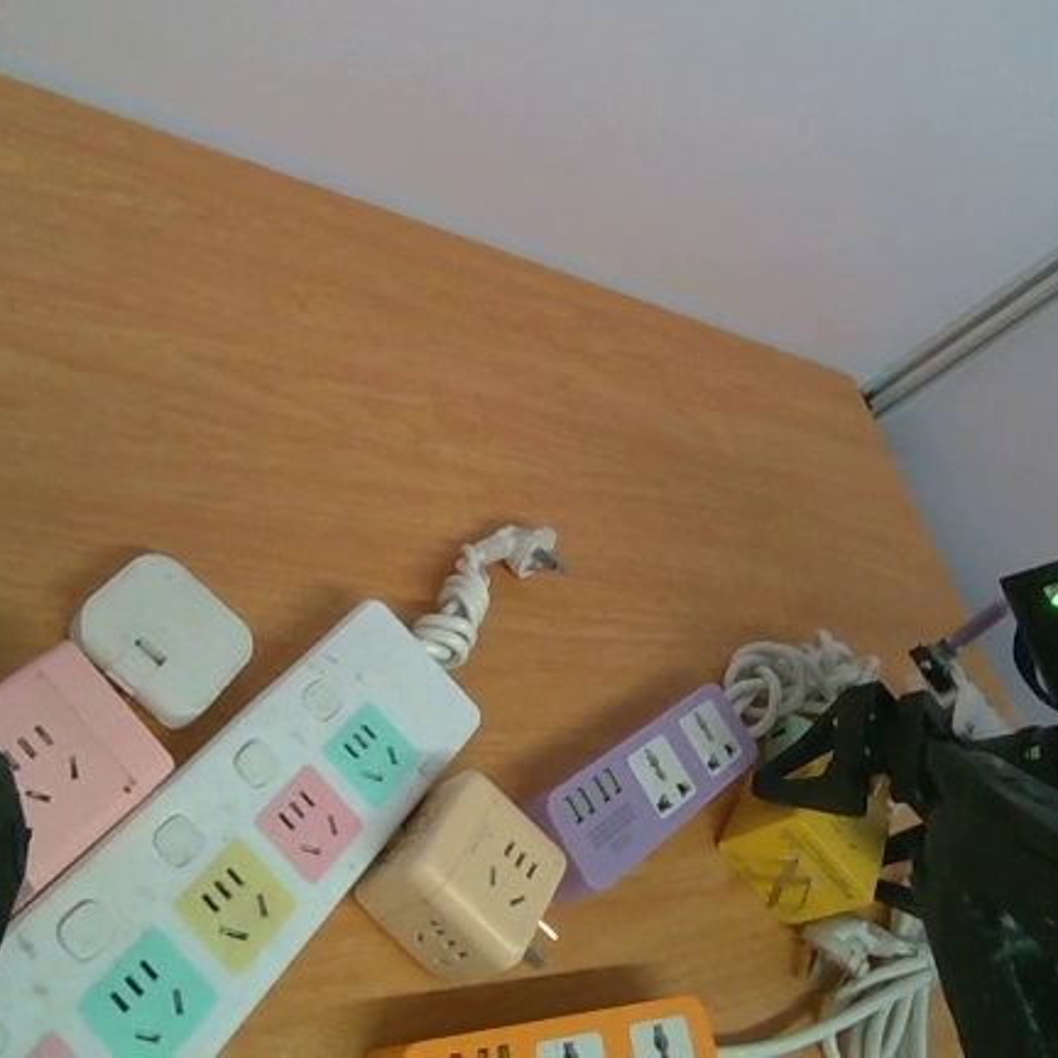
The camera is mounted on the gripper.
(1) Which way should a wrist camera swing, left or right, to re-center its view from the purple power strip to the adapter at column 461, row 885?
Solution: Left.
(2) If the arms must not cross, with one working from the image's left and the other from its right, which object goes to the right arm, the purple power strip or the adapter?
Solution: The purple power strip.
